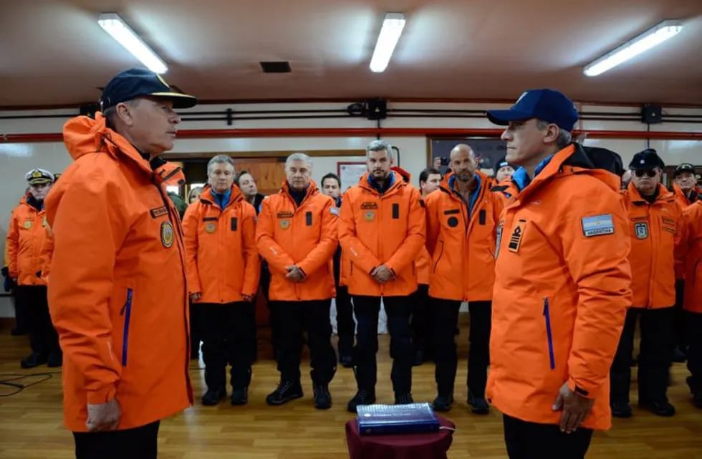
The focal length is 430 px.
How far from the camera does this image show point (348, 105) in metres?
6.21

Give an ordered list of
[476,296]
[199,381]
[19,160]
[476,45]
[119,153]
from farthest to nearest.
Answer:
[19,160]
[476,45]
[199,381]
[476,296]
[119,153]

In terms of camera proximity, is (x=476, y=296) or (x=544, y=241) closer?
(x=544, y=241)

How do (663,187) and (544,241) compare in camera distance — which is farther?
(663,187)

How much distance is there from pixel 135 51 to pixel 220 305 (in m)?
2.79

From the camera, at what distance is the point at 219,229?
3.22 m

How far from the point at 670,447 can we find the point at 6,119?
817cm

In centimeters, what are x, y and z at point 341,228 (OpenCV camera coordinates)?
(-7, -1, 310)

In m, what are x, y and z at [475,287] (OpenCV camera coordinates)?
(0.86, 0.40, 2.97)

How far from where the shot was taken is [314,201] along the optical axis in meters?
3.24

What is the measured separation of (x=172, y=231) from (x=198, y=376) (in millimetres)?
2878

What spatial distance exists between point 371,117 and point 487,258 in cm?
368

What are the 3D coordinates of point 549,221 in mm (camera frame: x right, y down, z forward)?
(608, -25, 1317)

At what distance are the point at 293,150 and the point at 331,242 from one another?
3302 mm

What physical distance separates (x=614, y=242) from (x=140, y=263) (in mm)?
1366

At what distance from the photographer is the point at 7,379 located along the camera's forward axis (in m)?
3.94

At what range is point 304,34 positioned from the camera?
414 centimetres

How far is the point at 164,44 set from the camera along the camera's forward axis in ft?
14.1

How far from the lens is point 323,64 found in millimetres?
4918

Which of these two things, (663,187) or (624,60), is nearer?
(663,187)

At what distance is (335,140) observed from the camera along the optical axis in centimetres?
620

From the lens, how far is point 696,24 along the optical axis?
13.0ft

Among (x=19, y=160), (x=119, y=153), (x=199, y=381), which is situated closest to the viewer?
(x=119, y=153)
